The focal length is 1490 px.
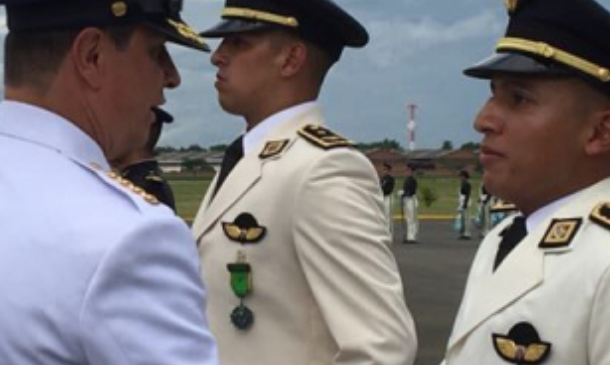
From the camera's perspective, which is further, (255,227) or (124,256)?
(255,227)

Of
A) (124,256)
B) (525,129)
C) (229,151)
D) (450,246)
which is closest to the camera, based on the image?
(124,256)

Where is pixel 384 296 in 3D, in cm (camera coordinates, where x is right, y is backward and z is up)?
(23, -431, -33)

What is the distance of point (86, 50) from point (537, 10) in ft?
3.90

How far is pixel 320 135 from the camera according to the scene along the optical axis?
4673mm

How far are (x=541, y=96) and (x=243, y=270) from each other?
1.51 m

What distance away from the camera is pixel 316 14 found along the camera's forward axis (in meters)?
4.86

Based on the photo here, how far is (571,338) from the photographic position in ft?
9.81

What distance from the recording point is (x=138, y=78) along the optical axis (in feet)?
8.45

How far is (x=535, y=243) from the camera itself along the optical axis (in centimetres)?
319

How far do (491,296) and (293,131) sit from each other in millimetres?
1608

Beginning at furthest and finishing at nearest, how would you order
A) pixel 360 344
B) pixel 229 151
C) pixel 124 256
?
pixel 229 151 > pixel 360 344 > pixel 124 256

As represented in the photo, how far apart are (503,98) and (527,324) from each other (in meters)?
0.52

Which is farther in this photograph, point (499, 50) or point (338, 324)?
point (338, 324)

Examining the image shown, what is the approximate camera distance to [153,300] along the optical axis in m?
2.26

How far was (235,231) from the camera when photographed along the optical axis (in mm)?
4551

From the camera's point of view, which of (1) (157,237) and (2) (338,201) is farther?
(2) (338,201)

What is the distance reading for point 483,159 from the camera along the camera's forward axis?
3264mm

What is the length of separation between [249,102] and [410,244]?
2998 cm

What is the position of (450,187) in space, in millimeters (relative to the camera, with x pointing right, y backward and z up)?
(7074, -73857, -252)

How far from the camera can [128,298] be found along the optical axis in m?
2.23

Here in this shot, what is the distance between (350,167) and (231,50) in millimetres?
656

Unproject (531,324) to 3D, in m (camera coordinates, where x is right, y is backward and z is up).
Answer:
(0.46, -3.07, -0.29)
